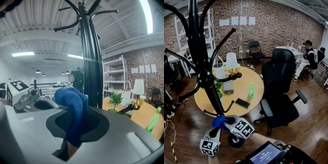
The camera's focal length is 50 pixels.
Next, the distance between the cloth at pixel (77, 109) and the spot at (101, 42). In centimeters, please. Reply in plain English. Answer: About 304 cm.
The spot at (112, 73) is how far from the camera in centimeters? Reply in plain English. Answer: That's 241 cm.
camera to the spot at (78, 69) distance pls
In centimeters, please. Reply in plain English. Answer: Approximately 181 cm.
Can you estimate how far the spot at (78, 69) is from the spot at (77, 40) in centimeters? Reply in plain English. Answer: The distance is about 121 cm.
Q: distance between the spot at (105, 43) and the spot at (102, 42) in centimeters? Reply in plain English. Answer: Around 16 cm, point to point.
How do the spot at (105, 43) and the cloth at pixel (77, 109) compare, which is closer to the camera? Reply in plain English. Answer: The cloth at pixel (77, 109) is in front.
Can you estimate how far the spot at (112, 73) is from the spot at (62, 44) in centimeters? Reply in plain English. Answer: Close to 304 cm.
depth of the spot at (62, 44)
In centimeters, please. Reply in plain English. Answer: It's 198 cm away.
